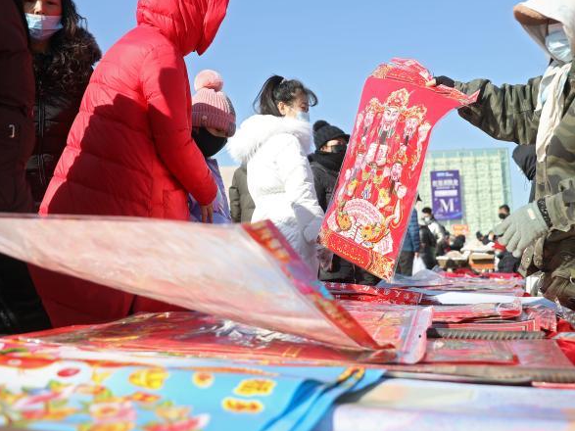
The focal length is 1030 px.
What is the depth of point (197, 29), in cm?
319.9
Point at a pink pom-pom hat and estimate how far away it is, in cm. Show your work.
Position in the image: (212, 104)
Endpoints: (202, 71), (226, 136)
Span in the image = sqrt((226 - 202)^2 + (136 - 71)^2) = 69 px
Physical span ≈ 26.6 cm
Depth = focal length * physical span / span in the image = 1030 * 26.6 / 69 = 397.1 cm
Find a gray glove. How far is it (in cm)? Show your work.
Position in the image: (521, 228)
Endpoints: (501, 244), (541, 215)
Span in the image = sqrt((541 - 501)^2 + (244 - 215)^2) = 49 px
Physical span ≈ 13.1 cm
Depth = focal length * physical span / span in the image = 1030 * 13.1 / 49 = 275.4 cm
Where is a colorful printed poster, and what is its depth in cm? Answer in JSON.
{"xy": [183, 266], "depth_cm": 196.9}
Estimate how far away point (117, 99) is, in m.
2.914
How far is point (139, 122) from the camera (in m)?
2.919
